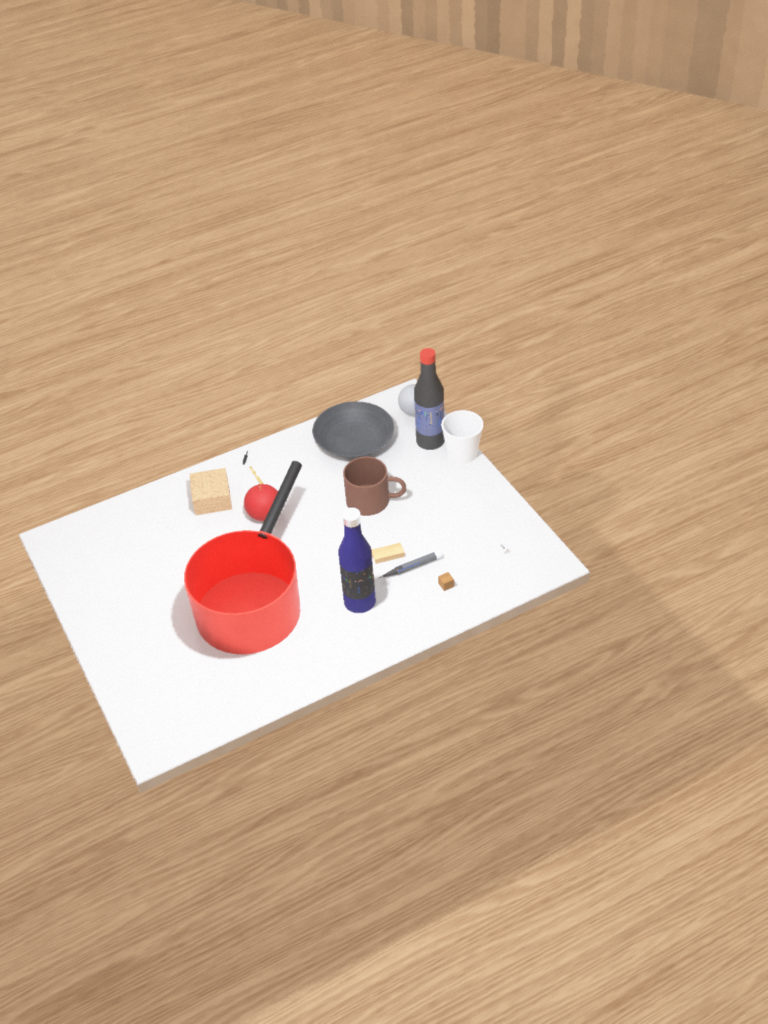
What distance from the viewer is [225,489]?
2.486m

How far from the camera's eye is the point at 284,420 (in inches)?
150.09

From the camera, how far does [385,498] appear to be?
2.470 metres

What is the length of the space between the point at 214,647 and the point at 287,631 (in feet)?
0.440

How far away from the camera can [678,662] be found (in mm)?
3114

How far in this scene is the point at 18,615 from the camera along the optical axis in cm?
332.6

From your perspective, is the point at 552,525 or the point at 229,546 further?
the point at 552,525

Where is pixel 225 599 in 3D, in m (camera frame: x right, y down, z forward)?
(-0.294, 0.162, 2.339)

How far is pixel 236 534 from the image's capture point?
2.308 m

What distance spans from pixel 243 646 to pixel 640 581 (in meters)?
1.410

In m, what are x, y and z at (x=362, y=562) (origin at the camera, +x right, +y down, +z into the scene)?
(-0.038, 0.088, 2.209)

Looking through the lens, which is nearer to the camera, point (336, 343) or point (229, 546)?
point (229, 546)

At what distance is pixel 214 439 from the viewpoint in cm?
376.8

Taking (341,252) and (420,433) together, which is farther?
(341,252)

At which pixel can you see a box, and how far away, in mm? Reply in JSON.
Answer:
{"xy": [210, 491], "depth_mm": 2484}

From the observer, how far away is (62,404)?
3916mm

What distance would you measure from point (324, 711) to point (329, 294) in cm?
169.5

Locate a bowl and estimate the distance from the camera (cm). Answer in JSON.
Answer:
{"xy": [353, 429], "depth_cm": 264.7}

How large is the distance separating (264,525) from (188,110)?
11.043 feet
